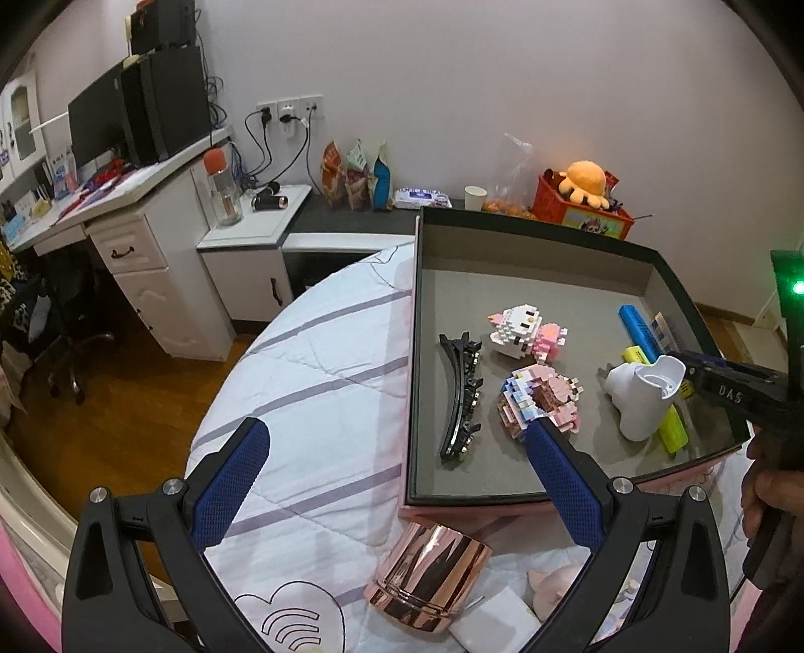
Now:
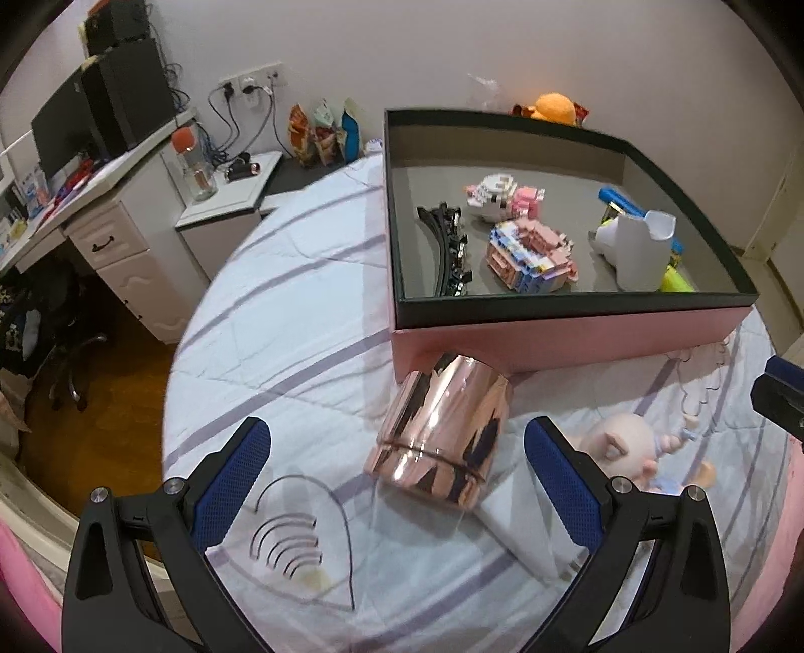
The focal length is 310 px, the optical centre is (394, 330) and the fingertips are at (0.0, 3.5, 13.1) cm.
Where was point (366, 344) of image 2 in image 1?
[375, 480]
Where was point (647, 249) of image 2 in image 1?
[654, 410]
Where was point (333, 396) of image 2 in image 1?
[343, 523]
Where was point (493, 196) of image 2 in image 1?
[516, 338]
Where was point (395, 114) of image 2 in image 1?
[430, 212]
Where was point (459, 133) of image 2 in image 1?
[492, 239]
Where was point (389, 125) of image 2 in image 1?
[422, 223]
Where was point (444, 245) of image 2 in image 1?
[460, 387]
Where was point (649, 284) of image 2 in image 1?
[649, 431]
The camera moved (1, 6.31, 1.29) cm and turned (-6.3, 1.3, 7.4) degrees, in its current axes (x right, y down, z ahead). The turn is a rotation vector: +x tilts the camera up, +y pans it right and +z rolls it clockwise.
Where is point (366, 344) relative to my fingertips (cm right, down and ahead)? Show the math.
In image 1: (375, 480)
Lens distortion: too large to triangulate
Depth ≈ 16.3 cm
Right of the camera = (x - centre x) * depth / focal length = (366 - 394) * 16.3 / 310 = -1.5 cm
Down from the camera = (y - centre y) * depth / focal length = (344 - 330) * 16.3 / 310 = 0.7 cm
Offset = (right, down, depth) - fingertips = (-1.5, 0.7, 16.3) - (0.0, 3.5, 13.1) = (-1.5, -2.8, 3.2) cm
Between the fingers? no
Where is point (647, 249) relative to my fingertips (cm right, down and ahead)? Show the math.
In image 1: (654, 410)
Lens distortion: too large to triangulate
Depth ≈ 14.0 cm
Right of the camera ≈ 15.8 cm
Down from the camera ≈ -5.0 cm
Offset = (right, down, depth) - fingertips = (15.8, -5.0, 14.0) - (0.0, 3.5, 13.1) = (15.8, -8.5, 0.9) cm
Between the fingers? no
